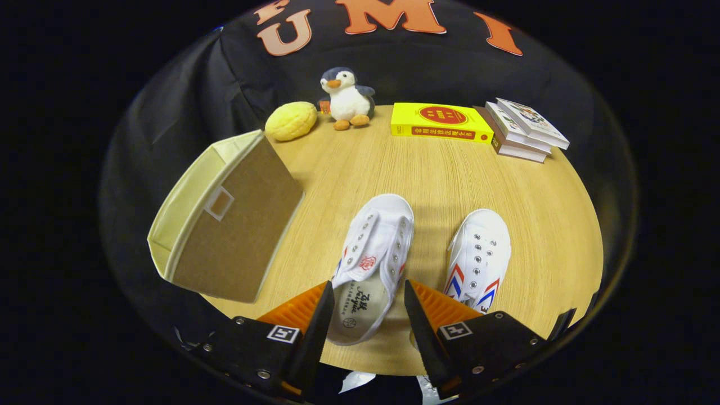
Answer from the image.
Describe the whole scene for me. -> A gripper with two jaws reaches over a light wooden table holding a pair of white sneakers. Around the shoes are a fabric storage bin, a plush penguin, a rounded yellow object and some books. Behind the table is a dark cloth with large letters on it.
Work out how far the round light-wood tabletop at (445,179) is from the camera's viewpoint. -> 32.5 centimeters
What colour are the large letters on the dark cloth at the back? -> The letters are orange.
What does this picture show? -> It shows a gripper's view of a wooden table with white shoes, a storage bin, a stuffed penguin and several books on it.
